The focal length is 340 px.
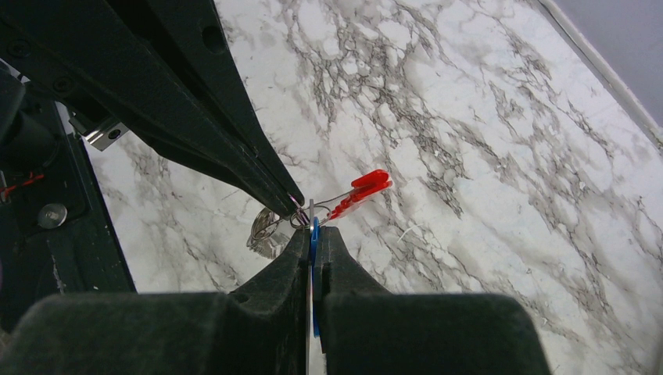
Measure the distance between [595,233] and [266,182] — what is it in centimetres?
47.3

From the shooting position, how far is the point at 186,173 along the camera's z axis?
416 mm

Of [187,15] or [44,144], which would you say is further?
[44,144]

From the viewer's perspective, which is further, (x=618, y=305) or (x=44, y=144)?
(x=618, y=305)

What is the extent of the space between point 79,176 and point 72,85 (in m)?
0.353

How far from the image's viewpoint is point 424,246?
411 mm

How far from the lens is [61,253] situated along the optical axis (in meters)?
0.372

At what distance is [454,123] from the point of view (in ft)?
1.539

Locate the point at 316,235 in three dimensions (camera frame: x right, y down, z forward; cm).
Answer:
(-0.7, 1.7, 13.0)

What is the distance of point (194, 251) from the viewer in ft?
1.271

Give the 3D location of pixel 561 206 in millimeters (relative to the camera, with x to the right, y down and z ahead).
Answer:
(301, 22, 443)

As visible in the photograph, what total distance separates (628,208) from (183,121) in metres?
0.561

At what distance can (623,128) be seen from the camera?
19.37 inches

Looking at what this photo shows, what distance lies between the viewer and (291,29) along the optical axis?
49.7 cm

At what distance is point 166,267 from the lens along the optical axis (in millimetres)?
380

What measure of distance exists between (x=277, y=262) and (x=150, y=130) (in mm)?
90

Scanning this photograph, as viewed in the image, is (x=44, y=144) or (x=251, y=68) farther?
(x=251, y=68)

